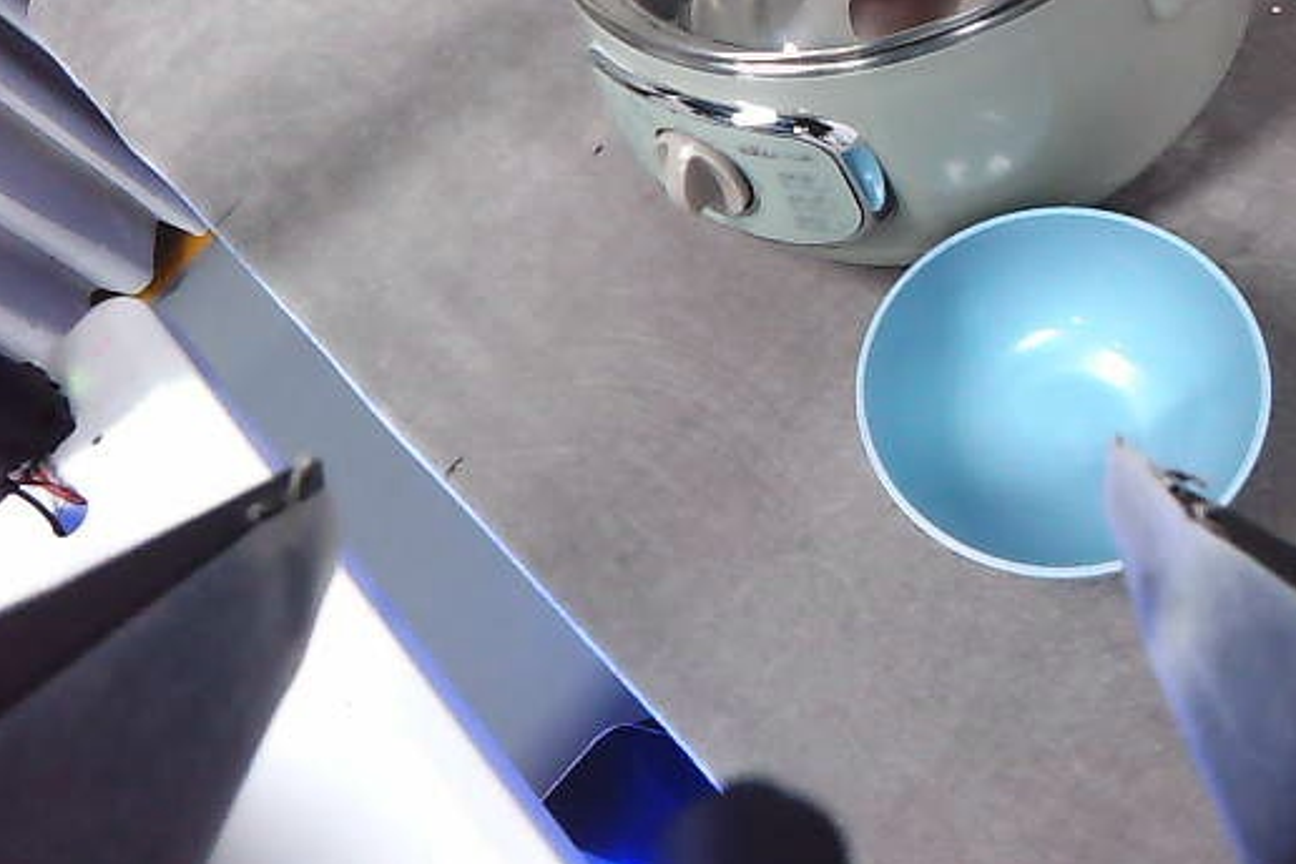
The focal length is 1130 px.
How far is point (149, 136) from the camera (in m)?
0.64
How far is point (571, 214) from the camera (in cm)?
51.3
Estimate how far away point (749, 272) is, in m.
0.47
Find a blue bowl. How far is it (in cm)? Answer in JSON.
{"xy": [1056, 332], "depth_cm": 39.4}
